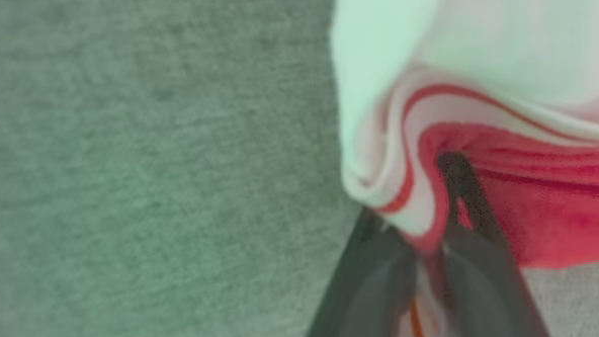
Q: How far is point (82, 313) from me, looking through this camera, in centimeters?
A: 10.5
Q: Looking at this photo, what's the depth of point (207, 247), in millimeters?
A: 94
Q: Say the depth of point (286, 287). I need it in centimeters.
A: 9.9
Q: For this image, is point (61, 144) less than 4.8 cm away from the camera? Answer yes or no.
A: no
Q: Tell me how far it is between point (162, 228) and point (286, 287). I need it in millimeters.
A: 24
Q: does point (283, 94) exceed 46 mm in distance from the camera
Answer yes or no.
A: yes
